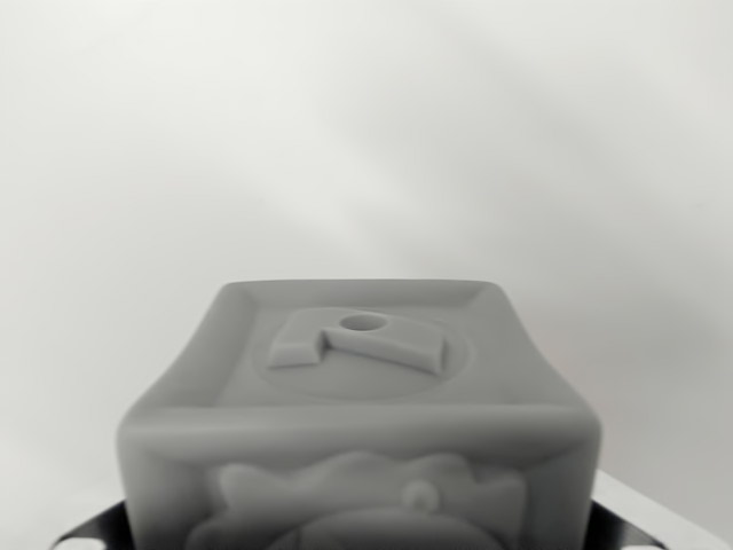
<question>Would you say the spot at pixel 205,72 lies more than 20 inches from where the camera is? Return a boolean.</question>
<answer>False</answer>
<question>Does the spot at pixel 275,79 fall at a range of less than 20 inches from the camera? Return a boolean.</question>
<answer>True</answer>
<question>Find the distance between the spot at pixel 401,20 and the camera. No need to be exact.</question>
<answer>8 inches</answer>
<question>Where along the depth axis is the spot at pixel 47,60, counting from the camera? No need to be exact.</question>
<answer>8 inches</answer>
